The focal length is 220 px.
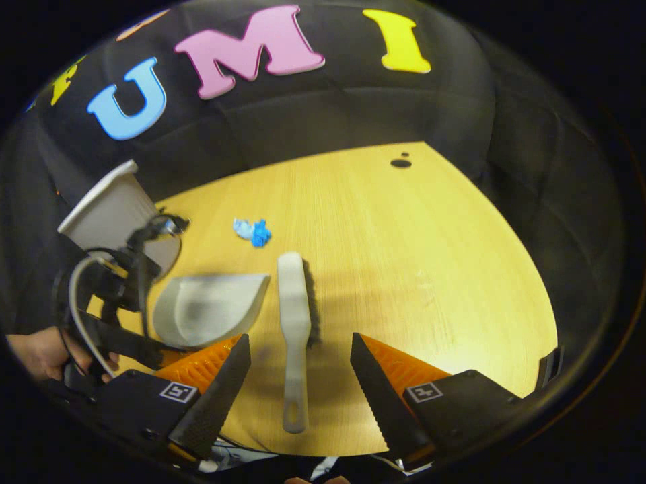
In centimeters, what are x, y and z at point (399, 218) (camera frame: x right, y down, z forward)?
(14.2, -5.0, 37.8)

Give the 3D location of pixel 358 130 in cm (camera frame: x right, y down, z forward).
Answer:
(10.9, -35.6, 52.5)

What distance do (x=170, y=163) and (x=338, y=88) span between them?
56.6cm

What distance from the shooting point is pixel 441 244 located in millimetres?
320

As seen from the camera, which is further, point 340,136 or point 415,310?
point 340,136

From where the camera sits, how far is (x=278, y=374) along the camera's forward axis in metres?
0.22

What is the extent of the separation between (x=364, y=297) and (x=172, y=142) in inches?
27.06

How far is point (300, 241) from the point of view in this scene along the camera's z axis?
1.249ft

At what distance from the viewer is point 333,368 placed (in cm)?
21.7

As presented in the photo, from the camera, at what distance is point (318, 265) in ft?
1.10

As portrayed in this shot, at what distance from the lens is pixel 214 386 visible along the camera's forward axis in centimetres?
6.9

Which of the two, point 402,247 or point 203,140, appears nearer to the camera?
point 402,247

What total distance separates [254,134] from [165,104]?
0.989ft

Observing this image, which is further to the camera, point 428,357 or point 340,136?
point 340,136

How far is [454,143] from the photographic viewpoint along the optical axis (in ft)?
1.77

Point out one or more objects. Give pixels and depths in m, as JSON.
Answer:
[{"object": "small broom", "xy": [294, 323], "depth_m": 0.219}]

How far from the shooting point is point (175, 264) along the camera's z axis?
0.39m

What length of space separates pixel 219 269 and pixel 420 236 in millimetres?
367
